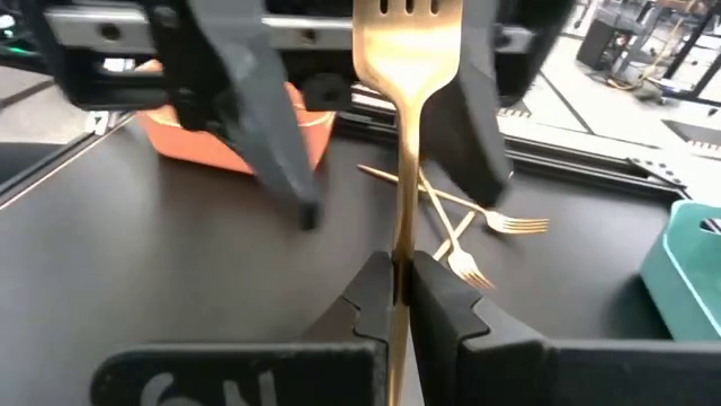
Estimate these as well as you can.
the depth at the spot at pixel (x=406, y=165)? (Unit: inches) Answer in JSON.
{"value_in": 3.8}
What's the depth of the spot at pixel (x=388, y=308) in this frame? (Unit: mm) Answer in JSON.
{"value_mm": 69}
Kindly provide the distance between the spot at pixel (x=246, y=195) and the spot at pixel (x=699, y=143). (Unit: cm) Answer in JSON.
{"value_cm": 404.0}
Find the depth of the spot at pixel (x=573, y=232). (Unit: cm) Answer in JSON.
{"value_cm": 42.0}
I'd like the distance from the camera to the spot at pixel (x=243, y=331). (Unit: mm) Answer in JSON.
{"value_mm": 259}
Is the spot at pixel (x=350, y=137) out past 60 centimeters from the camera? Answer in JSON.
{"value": false}
